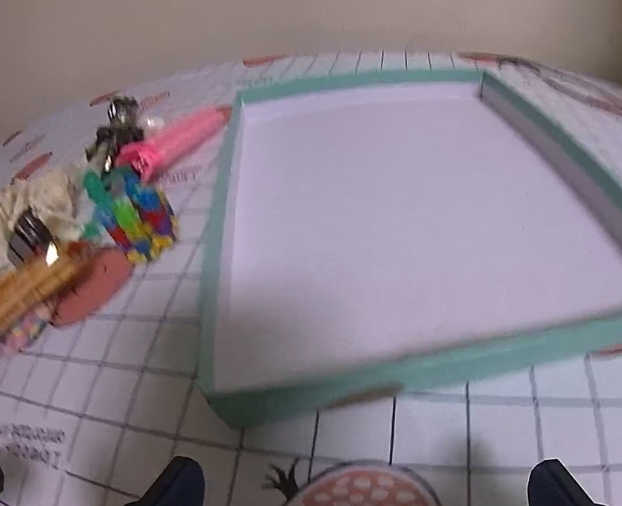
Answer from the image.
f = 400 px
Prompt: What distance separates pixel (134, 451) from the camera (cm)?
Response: The camera is 14.1 cm from pixel (134, 451).

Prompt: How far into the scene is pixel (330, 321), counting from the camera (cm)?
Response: Roughly 17.2 cm from the viewpoint.

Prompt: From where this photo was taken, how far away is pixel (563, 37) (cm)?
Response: The depth is 44.2 cm.

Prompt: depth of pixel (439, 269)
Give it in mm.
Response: 186 mm.

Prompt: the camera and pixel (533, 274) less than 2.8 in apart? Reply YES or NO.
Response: NO

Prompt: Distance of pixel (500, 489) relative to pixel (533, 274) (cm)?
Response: ~11.0 cm

